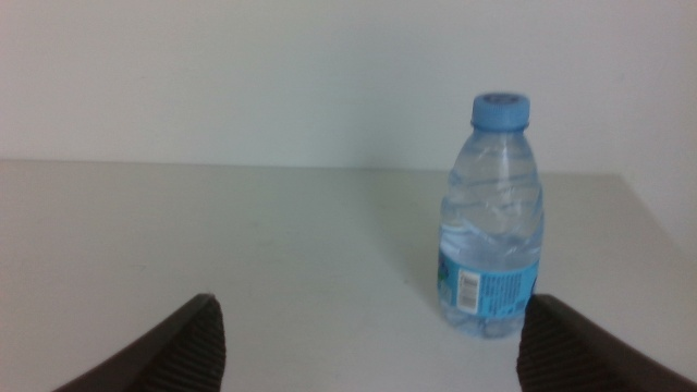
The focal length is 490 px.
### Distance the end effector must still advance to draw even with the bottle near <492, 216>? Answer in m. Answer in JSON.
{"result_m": 0.167}

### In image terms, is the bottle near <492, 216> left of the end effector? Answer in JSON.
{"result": false}

